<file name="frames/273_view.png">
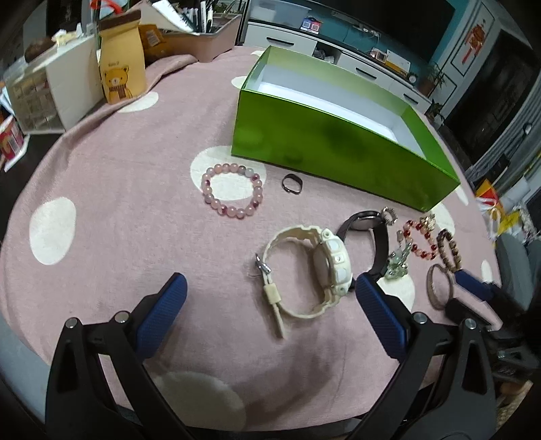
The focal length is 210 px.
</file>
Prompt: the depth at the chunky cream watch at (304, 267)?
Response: approx. 15.6 centimeters

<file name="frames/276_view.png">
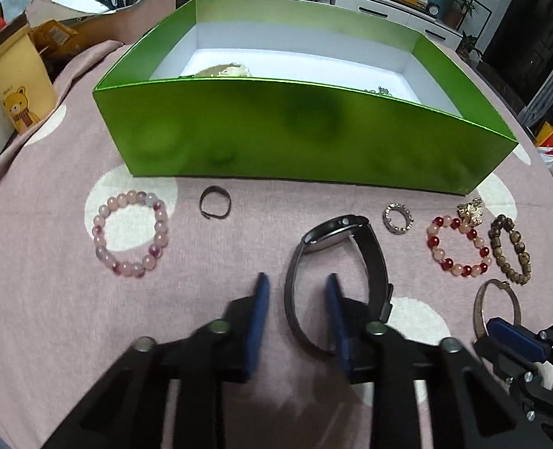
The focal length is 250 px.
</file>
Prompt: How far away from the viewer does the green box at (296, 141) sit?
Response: approx. 12.9 centimeters

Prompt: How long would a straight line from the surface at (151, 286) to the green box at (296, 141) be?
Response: approx. 11.1 centimeters

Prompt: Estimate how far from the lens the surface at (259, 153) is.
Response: approx. 13.8 centimeters

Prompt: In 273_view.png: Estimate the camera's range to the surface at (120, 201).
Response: approx. 14.4 centimeters

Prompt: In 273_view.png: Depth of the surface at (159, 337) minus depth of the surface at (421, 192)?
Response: approx. -13.2 centimeters

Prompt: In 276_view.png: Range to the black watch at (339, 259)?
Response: approx. 14.0 centimeters

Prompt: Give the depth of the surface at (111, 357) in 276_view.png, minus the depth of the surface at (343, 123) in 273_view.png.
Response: -5.2 centimeters

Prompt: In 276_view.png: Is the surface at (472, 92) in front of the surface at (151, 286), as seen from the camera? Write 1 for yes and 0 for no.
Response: 0

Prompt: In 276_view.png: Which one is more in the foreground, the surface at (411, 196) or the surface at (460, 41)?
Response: the surface at (411, 196)

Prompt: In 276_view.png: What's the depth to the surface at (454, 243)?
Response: approx. 15.2 centimeters

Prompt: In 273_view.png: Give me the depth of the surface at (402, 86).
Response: approx. 144.9 centimeters

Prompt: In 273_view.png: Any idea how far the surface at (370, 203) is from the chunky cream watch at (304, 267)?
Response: approx. 11.4 centimeters

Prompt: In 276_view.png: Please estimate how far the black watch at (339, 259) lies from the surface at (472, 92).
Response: approx. 19.2 centimeters

